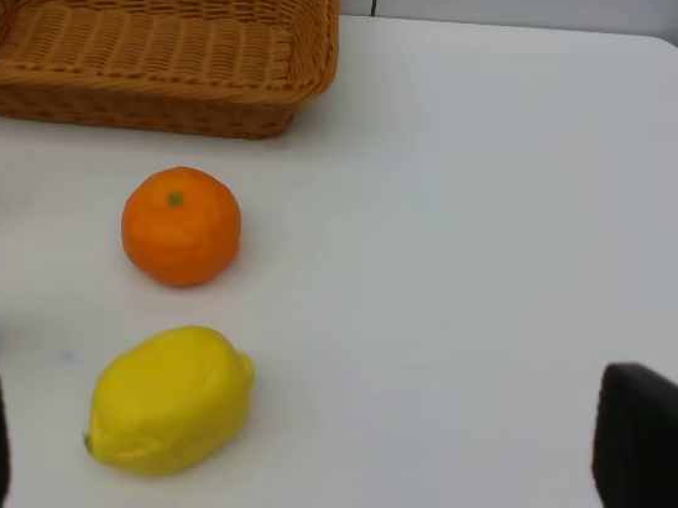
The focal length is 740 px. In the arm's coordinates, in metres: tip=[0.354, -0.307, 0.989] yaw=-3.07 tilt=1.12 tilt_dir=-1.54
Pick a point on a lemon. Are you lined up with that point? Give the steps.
Lemon: at (172, 399)
Spot straight below the gripper: below the image
Error right in the image ~ -0.041 m
Error up in the image ~ 0.114 m
Image right, in the arm's axes = (cos(yaw), sin(yaw)) = (cos(-3.07), sin(-3.07)) = (-0.997, -0.072)
Image up, in the arm's axes = (-sin(yaw), cos(yaw)) = (0.072, -0.997)
Move = error right * image right + error up * image up = -0.041 * (-0.997, -0.072) + 0.114 * (0.072, -0.997) = (0.049, -0.111) m
Target = tip + move = (0.354, -0.307) + (0.049, -0.111) = (0.403, -0.418) m
Length of the move = sqrt(0.049**2 + (-0.111)**2) = 0.121 m
Lined up (within 0.02 m)? 0.121 >= 0.02, so no
